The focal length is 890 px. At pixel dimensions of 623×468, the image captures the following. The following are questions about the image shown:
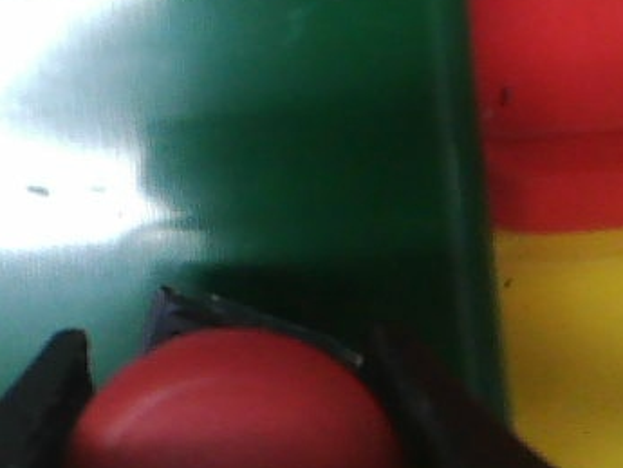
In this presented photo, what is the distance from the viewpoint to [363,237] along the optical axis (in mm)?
182

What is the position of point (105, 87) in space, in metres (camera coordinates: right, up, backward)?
(-0.041, 0.029, -0.175)

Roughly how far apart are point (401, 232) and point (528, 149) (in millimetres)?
73

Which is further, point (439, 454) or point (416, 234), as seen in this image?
point (416, 234)

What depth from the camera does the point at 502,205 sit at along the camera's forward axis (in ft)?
0.732

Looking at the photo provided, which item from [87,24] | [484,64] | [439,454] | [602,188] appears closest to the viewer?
[439,454]

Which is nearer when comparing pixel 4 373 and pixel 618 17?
pixel 4 373

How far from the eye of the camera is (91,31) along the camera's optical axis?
0.570ft

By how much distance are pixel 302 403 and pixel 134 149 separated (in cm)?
9.7

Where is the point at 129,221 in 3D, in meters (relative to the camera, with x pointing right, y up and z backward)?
(-0.037, 0.002, -0.177)

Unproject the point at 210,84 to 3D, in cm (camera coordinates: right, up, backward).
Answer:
(-2.0, 3.0, -17.7)

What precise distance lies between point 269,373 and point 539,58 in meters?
0.182

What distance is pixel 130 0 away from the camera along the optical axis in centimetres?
17.4

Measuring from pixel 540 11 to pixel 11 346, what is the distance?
0.167 metres

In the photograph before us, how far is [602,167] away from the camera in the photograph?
0.741ft

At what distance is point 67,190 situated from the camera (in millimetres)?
176

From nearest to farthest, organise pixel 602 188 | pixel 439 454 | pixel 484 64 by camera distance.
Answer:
pixel 439 454, pixel 602 188, pixel 484 64

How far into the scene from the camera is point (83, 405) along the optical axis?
0.324 ft

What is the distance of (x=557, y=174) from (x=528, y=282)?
1.58 inches

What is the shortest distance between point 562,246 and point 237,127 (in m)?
0.114

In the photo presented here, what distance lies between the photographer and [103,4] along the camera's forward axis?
0.173 metres

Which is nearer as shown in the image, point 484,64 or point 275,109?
point 275,109

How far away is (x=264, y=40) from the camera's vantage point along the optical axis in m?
0.177
